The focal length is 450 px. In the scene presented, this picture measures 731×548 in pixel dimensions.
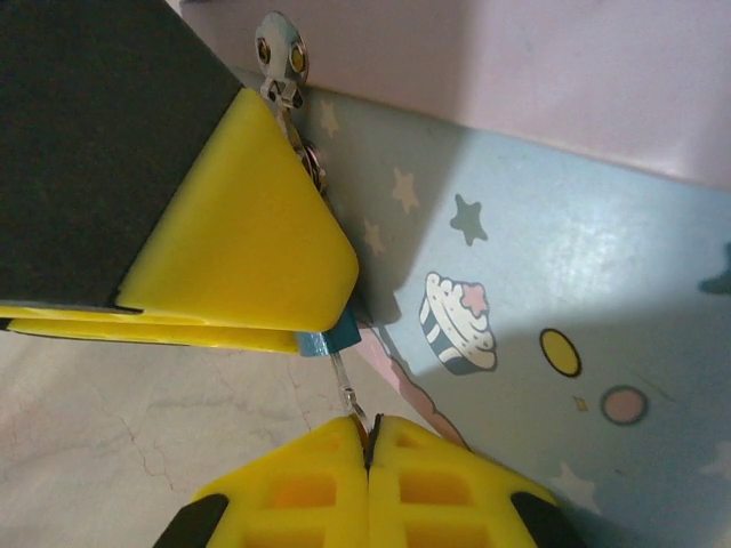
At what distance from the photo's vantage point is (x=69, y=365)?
32.9 cm

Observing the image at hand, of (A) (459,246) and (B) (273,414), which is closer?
(A) (459,246)

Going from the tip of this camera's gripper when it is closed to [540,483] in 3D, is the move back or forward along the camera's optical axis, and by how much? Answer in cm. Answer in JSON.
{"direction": "back", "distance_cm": 2.8}

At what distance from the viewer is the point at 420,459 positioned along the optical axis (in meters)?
0.073

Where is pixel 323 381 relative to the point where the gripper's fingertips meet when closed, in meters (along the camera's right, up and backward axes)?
(-0.018, -0.012, -0.106)

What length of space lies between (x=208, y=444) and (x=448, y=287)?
7.32 inches

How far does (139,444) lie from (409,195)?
0.235m

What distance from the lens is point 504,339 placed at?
62 millimetres

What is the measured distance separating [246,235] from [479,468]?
0.050 meters

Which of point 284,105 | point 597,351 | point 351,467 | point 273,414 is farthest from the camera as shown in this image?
point 273,414

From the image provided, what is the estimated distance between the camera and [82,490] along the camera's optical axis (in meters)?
0.241

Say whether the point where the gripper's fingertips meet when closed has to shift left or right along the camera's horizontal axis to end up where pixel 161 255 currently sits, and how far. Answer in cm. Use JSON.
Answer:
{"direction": "left", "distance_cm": 2.7}

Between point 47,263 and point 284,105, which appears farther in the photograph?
point 284,105

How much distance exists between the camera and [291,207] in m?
0.070

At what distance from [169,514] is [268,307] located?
0.182 m

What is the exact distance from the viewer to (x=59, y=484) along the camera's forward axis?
0.254 m

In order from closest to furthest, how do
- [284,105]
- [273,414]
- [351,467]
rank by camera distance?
[351,467] → [284,105] → [273,414]

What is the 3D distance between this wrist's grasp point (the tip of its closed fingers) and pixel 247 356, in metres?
0.154

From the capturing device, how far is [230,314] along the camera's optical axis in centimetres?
6.4

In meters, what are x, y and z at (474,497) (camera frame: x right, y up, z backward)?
(0.016, -0.032, -0.064)

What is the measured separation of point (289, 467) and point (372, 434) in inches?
0.68

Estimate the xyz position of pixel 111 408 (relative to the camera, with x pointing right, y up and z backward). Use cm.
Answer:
(-15.1, -8.1, -27.1)

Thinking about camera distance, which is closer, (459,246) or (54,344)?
(459,246)

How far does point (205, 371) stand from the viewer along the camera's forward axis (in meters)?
0.245

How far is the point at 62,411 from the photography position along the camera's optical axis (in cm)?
29.9

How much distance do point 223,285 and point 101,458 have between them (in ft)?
0.808

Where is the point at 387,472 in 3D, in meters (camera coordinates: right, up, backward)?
(0.004, -0.031, -0.070)
